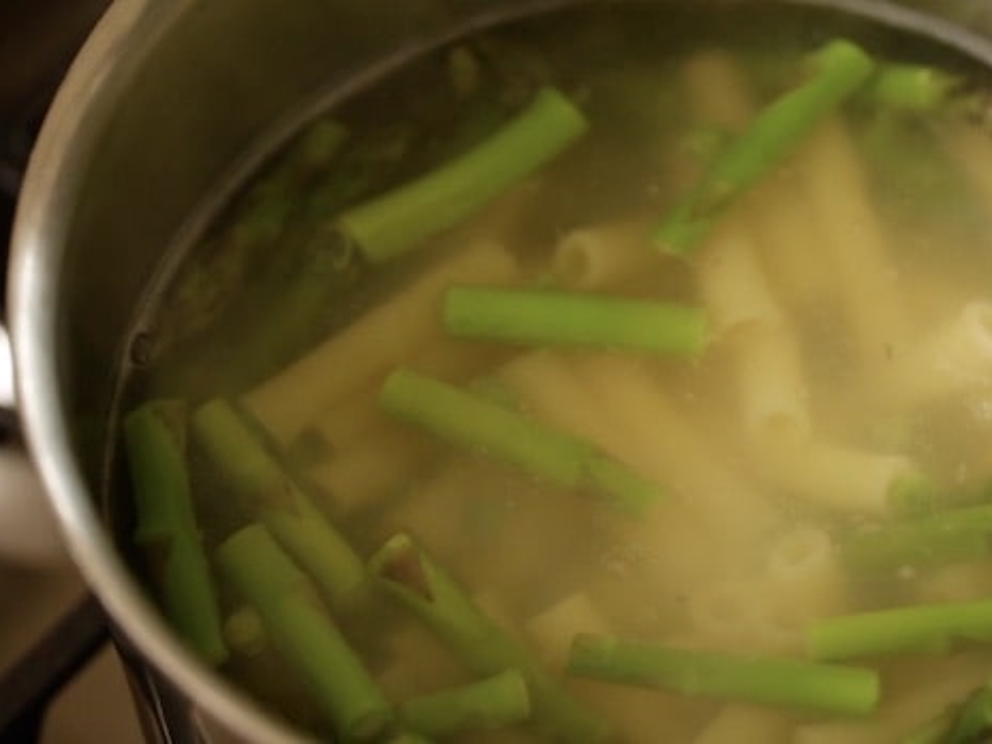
<question>Tell me how far it is between the pale yellow pasta @ (370, 343) and the asparagus spear @ (727, 676).</question>
<answer>3.6 in.</answer>
<question>What's the z-distance of the pale yellow pasta @ (370, 343) from the camera?</question>
<answer>18.7 in.</answer>
<question>Tell me how far it is between pixel (924, 155) and pixel (155, 204).</question>
<answer>5.4 in.</answer>
<question>Could you check if the asparagus spear @ (727, 676) is closer to the camera than 9 in?</question>
<answer>No.</answer>
